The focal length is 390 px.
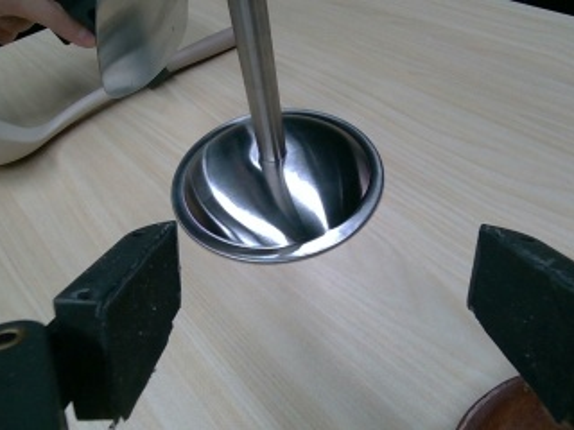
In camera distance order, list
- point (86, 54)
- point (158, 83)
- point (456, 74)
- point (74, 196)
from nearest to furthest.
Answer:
point (74, 196) < point (456, 74) < point (158, 83) < point (86, 54)

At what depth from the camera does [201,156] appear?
0.29 meters

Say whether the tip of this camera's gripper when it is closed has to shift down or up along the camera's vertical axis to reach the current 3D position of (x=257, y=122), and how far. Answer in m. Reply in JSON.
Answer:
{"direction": "up", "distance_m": 0.063}

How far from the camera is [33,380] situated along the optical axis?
0.05 meters

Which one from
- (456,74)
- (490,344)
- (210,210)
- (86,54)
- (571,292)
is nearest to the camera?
(571,292)

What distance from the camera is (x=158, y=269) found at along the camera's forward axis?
83 mm

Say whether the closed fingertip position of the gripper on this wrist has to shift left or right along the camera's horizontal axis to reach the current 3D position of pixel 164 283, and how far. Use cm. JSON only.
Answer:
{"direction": "left", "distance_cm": 3.6}

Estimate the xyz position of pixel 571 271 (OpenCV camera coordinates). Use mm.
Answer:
(53, 10, 72)

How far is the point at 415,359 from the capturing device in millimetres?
188

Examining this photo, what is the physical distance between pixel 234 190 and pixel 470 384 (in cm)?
17.4

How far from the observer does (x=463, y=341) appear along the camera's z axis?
7.53 inches

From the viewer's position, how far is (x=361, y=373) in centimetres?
18.6

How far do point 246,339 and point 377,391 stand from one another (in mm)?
69

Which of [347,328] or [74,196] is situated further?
[74,196]

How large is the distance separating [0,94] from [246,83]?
1.010 ft

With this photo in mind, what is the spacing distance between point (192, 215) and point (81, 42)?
0.17m

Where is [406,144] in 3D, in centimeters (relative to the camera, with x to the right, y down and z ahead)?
(8.7, -5.2, 28.5)

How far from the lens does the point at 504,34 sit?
372 millimetres

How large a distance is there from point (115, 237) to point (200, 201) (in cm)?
5.9

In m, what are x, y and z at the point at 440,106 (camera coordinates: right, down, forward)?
(0.122, -0.087, 0.310)

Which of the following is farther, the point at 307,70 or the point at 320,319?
the point at 307,70

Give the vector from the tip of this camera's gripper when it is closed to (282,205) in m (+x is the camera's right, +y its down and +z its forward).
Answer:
(-0.012, -0.013, 0.138)

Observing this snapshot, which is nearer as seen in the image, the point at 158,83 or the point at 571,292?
the point at 571,292

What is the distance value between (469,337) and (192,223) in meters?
0.17

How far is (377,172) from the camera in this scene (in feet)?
0.86

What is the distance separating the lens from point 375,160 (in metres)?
0.27

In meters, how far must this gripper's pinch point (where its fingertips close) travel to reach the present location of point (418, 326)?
0.12
